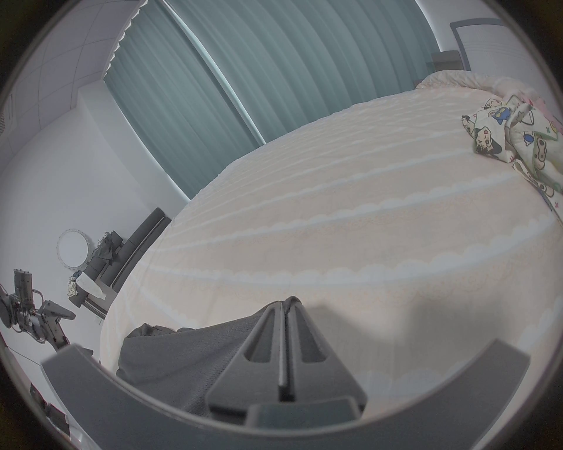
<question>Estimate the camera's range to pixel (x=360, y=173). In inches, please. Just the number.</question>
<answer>8.0</answer>
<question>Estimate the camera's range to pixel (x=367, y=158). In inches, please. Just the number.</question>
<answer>8.7</answer>
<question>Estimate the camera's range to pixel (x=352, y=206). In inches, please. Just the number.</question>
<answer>6.5</answer>
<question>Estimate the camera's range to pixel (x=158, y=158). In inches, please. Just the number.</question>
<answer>65.7</answer>
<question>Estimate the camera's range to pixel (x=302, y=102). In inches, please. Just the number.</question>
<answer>39.6</answer>
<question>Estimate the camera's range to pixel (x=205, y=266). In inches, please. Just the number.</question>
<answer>9.2</answer>
